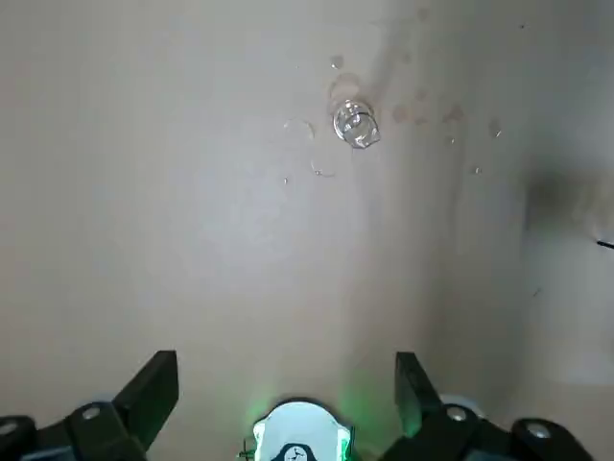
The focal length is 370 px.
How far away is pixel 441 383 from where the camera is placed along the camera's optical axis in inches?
26.62

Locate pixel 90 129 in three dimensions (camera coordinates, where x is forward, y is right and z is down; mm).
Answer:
(575, -339, -166)

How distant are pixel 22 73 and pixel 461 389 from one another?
2.925ft

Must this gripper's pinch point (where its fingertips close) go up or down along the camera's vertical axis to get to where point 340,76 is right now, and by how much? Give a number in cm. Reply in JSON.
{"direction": "up", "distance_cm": 27.5}

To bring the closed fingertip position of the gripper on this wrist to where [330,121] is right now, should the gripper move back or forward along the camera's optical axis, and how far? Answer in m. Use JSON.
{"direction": "forward", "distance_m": 0.387}

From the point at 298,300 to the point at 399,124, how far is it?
12.90 inches

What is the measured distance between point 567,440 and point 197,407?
2.545 ft

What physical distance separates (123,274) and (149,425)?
0.60 m

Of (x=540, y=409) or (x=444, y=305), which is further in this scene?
(x=540, y=409)

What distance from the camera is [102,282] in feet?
2.18

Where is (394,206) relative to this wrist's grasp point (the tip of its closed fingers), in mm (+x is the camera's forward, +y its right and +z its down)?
(421, 141, -95)

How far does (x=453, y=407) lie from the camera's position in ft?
0.32

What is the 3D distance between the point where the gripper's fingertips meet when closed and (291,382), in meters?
0.59

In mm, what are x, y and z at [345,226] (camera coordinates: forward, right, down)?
(593, 59, -15)

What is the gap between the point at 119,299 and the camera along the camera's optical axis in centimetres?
67.4

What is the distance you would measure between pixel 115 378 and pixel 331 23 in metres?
0.74

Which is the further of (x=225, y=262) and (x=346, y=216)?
(x=225, y=262)

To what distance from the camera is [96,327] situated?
69.9 centimetres

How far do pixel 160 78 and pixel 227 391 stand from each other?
56.7 cm

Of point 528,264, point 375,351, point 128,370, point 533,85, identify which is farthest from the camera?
point 128,370

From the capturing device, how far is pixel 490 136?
0.53 m

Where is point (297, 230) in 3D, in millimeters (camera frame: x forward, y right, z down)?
(602, -17, -8)

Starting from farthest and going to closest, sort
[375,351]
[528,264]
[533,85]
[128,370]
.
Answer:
[128,370] > [375,351] > [528,264] > [533,85]

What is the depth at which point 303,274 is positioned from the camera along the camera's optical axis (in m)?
0.63

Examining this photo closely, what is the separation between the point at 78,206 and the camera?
619 mm

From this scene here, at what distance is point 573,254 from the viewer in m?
0.58
